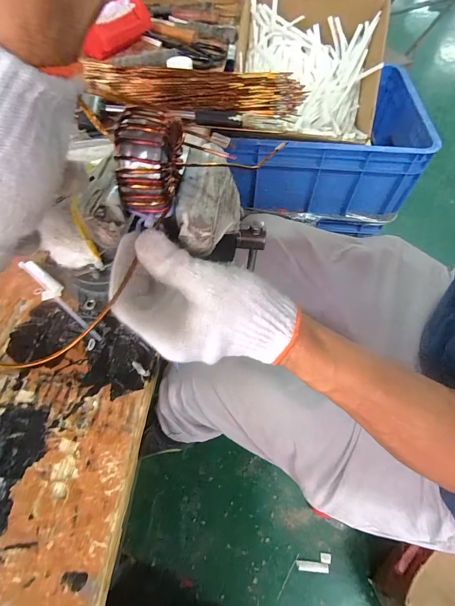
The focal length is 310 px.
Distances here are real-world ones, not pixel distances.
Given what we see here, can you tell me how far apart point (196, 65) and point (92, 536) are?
2.544ft

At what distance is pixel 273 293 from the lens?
0.750 feet

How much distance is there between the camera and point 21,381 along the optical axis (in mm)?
282

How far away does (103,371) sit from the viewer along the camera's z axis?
291 millimetres

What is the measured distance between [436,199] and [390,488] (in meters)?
1.76

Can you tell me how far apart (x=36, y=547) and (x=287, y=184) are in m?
0.75

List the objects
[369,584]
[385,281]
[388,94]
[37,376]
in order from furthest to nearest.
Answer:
[388,94], [369,584], [385,281], [37,376]

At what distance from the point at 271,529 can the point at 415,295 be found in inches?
30.48

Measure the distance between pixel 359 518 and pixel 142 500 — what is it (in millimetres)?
708

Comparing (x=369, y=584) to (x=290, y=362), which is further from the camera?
(x=369, y=584)

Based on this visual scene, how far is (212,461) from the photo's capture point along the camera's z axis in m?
0.96

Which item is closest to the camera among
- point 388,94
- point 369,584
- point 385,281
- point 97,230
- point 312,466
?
point 97,230

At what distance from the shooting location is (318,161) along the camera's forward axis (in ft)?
2.23

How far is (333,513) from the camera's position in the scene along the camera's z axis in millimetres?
408

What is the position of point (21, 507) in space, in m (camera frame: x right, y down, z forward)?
(-0.153, 0.152, 0.230)

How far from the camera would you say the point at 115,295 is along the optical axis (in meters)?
0.21

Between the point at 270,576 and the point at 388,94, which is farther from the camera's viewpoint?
the point at 388,94

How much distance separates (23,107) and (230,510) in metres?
1.04

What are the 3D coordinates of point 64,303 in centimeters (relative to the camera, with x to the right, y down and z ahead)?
(-17.0, 0.1, 32.5)

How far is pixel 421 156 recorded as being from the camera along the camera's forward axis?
647 mm

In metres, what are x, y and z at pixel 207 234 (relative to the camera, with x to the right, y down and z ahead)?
(-0.015, -0.050, 0.228)

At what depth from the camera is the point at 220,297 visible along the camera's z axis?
8.16 inches

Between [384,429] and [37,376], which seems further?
[37,376]
